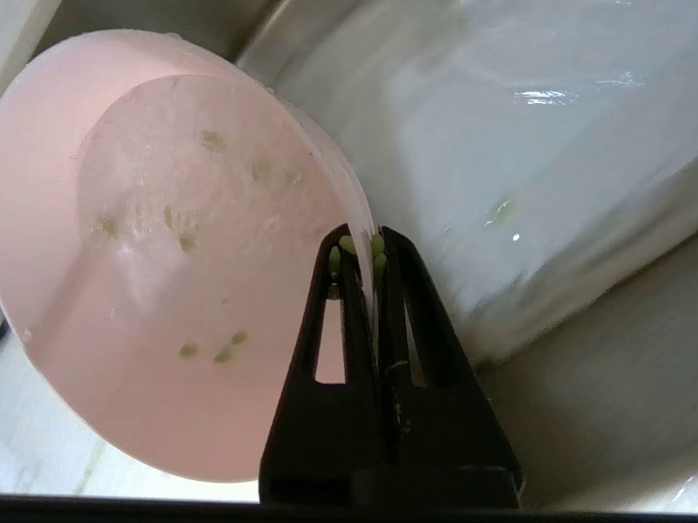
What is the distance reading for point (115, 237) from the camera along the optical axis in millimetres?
186

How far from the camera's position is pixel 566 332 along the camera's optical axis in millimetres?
373

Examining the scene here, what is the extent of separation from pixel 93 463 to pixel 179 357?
0.227 meters

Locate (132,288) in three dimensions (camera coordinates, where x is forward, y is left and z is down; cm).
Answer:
(19.1, 9.1, 1.1)

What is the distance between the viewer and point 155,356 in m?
0.190

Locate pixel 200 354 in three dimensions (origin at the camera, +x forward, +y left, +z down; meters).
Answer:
(0.193, 0.062, 0.039)

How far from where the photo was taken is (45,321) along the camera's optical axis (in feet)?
0.566

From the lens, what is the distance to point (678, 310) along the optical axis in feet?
1.092

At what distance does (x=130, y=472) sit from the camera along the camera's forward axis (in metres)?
0.333

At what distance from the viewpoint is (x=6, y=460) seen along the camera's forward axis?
1.180 feet

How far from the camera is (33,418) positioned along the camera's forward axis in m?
0.343
